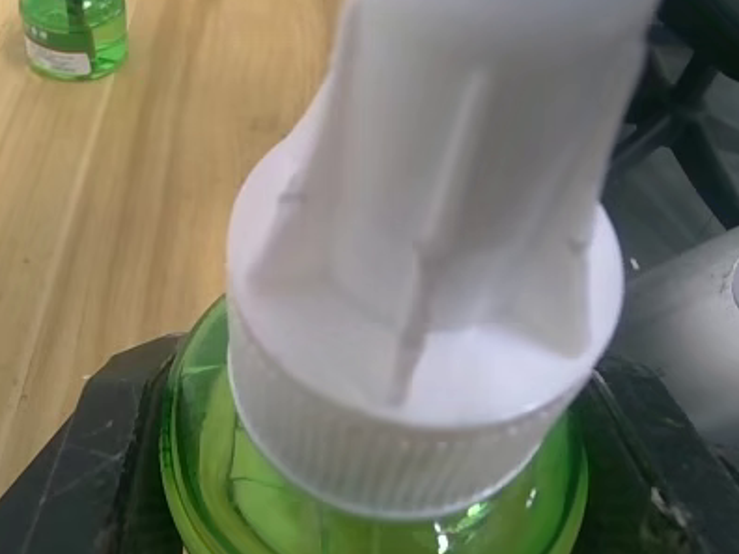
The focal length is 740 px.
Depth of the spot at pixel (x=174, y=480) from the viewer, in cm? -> Its depth is about 6.7 centimetres.
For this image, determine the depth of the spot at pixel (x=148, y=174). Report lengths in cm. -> Depth: 27.3 centimetres.
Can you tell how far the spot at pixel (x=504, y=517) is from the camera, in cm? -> Maybe 6.8 centimetres.
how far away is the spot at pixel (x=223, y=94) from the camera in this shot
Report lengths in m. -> It's roughly 0.315 metres from the lens.
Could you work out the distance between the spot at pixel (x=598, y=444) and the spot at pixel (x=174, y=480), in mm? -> Approximately 40 millimetres.
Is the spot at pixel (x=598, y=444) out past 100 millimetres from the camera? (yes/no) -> No
